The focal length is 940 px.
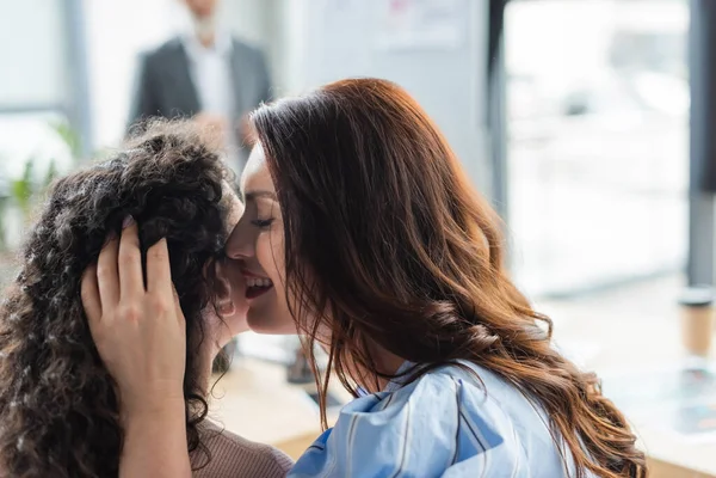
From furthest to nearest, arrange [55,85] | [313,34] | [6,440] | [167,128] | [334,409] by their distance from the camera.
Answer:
[55,85] > [313,34] > [334,409] > [167,128] > [6,440]

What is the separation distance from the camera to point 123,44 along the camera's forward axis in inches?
155

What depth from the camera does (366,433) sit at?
0.88 m

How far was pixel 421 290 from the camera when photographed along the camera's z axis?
1.00 meters

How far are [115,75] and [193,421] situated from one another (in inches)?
124

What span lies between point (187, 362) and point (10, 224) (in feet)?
8.86

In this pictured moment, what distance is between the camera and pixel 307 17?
10.2 feet

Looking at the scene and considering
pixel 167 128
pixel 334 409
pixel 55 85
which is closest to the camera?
pixel 167 128

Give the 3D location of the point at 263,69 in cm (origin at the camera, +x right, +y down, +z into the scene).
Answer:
(-34, -60, 334)

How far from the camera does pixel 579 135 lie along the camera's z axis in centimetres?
410

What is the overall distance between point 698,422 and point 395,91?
0.81 m

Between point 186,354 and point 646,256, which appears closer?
point 186,354

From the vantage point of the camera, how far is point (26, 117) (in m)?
3.87

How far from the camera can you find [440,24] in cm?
265

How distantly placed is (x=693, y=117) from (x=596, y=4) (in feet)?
5.59

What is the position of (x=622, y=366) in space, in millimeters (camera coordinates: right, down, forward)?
(534, 257, 1891)

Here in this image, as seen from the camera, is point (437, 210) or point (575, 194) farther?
point (575, 194)

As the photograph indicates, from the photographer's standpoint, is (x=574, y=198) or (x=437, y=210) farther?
(x=574, y=198)

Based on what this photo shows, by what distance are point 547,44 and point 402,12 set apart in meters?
1.13

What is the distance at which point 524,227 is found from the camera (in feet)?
13.9

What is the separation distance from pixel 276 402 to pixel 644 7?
8.55ft

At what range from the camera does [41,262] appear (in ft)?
3.26

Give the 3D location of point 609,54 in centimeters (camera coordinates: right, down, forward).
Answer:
(105, -77, 390)
